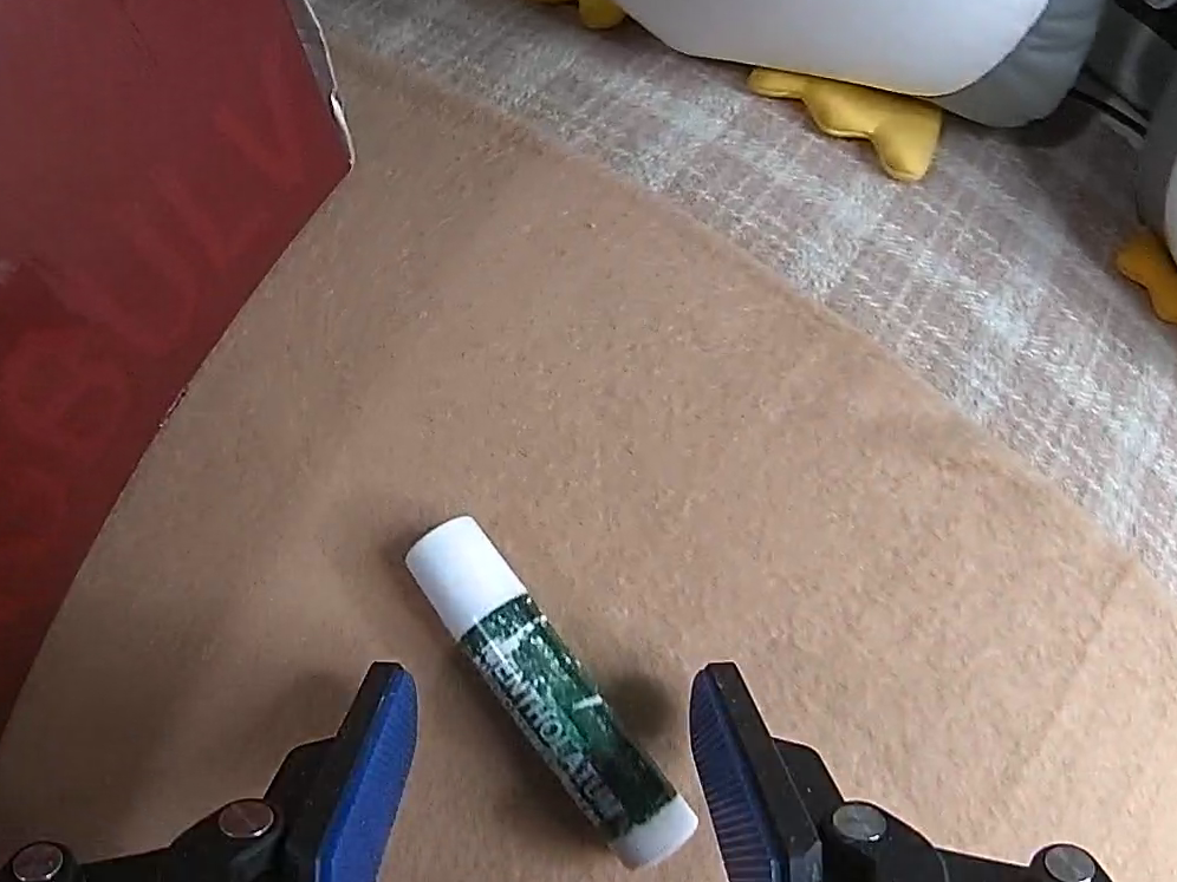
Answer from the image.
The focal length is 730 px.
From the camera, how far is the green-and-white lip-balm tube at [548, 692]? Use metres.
0.118 m.
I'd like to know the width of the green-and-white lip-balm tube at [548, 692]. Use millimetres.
15 mm.
